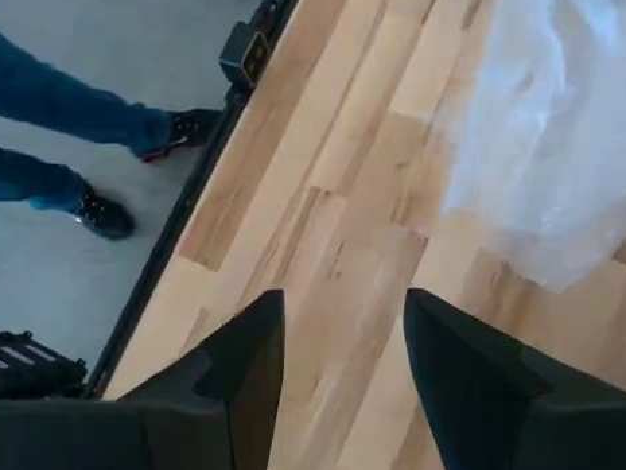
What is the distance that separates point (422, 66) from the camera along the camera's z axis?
0.453 metres

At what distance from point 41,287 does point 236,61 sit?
1.150 meters

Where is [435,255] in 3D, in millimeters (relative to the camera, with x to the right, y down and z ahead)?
(116, 19, 417)

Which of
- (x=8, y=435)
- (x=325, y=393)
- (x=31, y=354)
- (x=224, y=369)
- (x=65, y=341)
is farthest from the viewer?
(x=65, y=341)

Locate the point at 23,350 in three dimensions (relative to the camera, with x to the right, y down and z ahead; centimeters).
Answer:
(-37.0, 14.8, 54.8)

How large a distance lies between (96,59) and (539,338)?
4.866 ft

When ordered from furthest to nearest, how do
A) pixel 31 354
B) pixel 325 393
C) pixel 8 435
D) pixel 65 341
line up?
1. pixel 65 341
2. pixel 31 354
3. pixel 325 393
4. pixel 8 435

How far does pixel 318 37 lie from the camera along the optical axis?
46.7 cm

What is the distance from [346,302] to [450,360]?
335 millimetres

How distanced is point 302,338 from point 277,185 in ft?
0.500

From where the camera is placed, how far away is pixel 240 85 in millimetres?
442

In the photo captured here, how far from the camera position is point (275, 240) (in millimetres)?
430

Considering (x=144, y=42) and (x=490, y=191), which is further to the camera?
(x=144, y=42)

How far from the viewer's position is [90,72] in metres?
1.373

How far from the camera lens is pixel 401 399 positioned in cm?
39.5

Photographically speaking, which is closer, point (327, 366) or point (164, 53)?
point (327, 366)

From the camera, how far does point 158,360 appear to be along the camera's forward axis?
416mm

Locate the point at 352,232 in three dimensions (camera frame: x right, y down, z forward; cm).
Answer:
(3.8, -0.3, 42.6)

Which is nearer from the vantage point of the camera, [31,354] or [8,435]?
[8,435]

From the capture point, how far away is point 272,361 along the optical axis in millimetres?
85

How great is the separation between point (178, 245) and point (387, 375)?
237 mm

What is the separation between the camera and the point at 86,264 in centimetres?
125.6

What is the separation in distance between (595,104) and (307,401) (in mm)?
401
